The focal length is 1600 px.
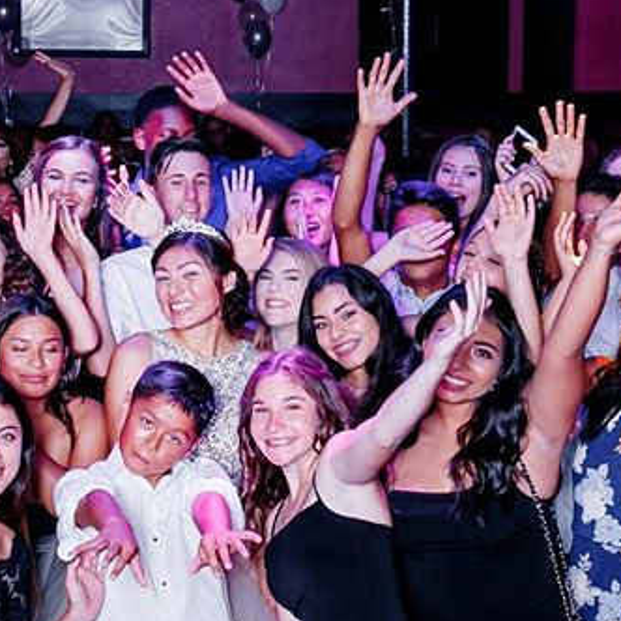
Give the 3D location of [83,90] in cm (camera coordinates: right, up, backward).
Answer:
(-184, 178, -1303)

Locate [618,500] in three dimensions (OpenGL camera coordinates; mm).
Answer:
(654, -405, -3430)

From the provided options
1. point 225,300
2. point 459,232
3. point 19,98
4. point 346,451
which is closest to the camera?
point 346,451

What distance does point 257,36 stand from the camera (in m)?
11.8

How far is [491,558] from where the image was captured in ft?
10.6

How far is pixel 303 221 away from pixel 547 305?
0.89 meters

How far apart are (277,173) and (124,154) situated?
2673 millimetres

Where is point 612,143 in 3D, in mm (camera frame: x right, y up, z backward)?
(2322, 1283, -12572)

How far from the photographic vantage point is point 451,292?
329 cm

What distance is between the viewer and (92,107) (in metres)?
13.0

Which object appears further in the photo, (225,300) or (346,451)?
(225,300)

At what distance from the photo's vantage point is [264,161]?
5.49 m

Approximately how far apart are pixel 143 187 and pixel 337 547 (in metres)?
1.73

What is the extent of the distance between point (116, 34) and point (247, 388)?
10.3 meters

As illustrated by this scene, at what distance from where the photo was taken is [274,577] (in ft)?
10.1

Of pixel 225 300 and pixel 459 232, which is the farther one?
pixel 459 232

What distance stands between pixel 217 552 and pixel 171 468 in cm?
33

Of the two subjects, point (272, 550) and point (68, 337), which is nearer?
point (272, 550)

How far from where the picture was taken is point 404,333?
12.2 feet

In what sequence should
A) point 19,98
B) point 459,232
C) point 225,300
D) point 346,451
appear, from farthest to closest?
point 19,98, point 459,232, point 225,300, point 346,451

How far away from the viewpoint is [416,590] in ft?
10.5

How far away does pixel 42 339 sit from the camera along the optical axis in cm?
366

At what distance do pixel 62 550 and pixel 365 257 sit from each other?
1616 mm
